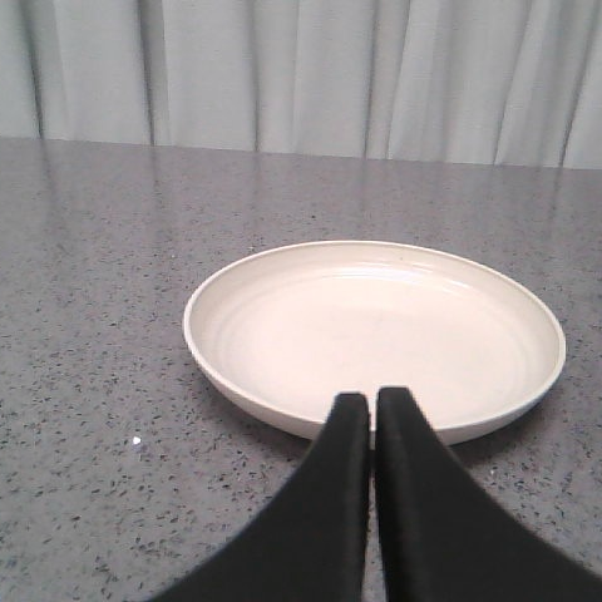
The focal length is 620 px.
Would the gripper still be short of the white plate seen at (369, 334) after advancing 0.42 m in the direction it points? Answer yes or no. no
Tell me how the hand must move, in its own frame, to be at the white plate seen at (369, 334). 0.003 m right, 0.087 m down and 0.212 m forward
